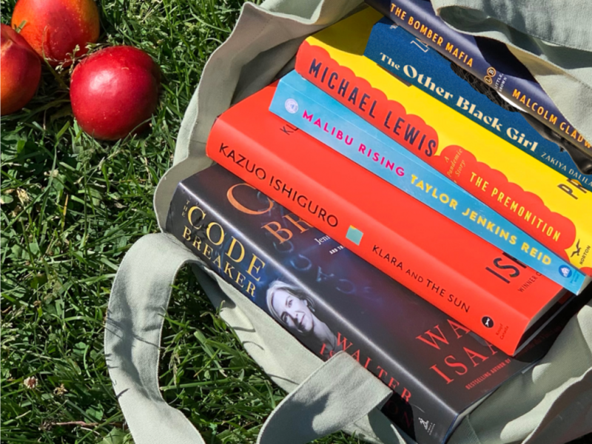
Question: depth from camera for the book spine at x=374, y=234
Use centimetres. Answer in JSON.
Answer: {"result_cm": 60.2}

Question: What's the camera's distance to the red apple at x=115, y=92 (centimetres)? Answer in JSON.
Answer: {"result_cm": 71.5}

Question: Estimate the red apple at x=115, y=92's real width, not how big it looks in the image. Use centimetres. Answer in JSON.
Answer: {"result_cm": 6.9}

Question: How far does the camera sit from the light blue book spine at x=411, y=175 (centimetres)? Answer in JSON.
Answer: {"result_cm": 60.8}

